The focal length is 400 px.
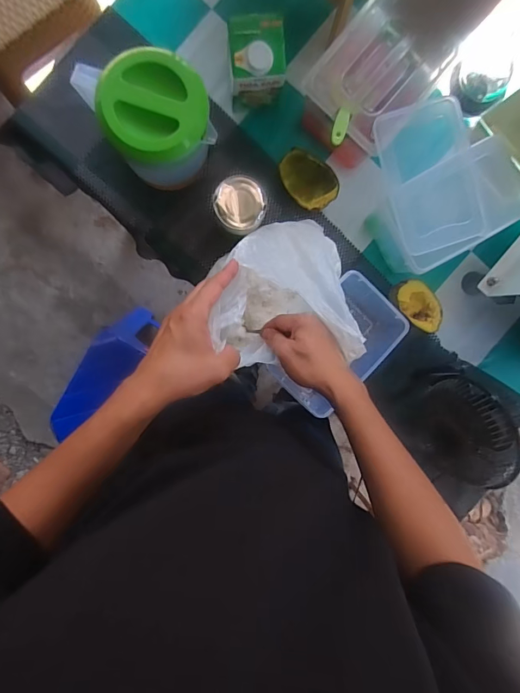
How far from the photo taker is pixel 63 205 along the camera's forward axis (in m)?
1.243

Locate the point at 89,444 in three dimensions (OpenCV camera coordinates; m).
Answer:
(-0.149, 0.086, 0.354)

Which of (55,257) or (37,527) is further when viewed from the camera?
(55,257)

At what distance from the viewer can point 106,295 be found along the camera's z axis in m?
1.293

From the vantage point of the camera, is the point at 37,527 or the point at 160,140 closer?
the point at 37,527

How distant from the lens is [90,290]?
4.211ft

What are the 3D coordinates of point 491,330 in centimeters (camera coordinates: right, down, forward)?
(39.8, -2.8, 69.3)

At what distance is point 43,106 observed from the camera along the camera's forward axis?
0.615 metres

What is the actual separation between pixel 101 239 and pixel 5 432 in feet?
2.281

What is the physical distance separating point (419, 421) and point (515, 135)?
1.512ft

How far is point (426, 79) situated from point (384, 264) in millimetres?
265

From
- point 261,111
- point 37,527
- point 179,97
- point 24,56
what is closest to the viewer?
point 37,527

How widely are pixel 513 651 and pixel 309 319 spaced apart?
1.120 ft

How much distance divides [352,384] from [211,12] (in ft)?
1.999

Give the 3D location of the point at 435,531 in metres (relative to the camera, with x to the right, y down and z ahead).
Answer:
(0.156, 0.165, 0.359)

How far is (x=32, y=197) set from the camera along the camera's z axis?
1.224m

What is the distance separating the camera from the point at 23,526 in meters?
0.334

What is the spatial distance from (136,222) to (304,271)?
287mm

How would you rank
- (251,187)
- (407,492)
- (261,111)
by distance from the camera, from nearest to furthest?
(407,492) < (251,187) < (261,111)

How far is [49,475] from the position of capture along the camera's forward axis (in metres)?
0.349

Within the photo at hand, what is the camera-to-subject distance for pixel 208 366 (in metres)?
0.377

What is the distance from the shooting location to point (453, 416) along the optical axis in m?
0.576

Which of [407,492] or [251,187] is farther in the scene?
[251,187]
